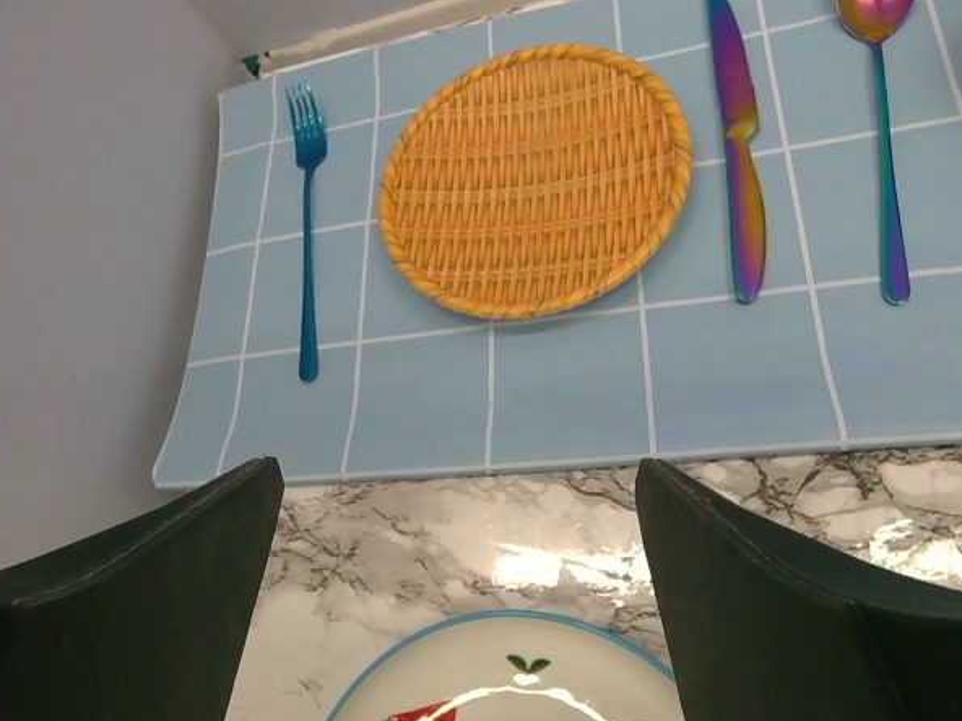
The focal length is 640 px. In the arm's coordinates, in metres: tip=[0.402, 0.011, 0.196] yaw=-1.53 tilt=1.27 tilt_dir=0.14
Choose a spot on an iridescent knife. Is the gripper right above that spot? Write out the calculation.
Iridescent knife: at (736, 99)
Going straight down, the gripper lands at: (573, 565)
Error right in the picture ≈ 0.107 m
Error up in the picture ≈ 0.245 m
Picture right, in the arm's axes = (cos(yaw), sin(yaw)) = (cos(-1.53), sin(-1.53)) = (0.041, -0.999)
Picture up, in the arm's axes = (-sin(yaw), cos(yaw)) = (0.999, 0.041)
Move = error right × picture right + error up × picture up = 0.107 × (0.041, -0.999) + 0.245 × (0.999, 0.041) = (0.249, -0.097) m
New position = tip + move = (0.402, 0.011) + (0.249, -0.097) = (0.651, -0.086) m
Length of the move = √(0.249² + (-0.097)²) = 0.267 m
Lined up (within 0.02 m)? 0.267 ≥ 0.02, so no
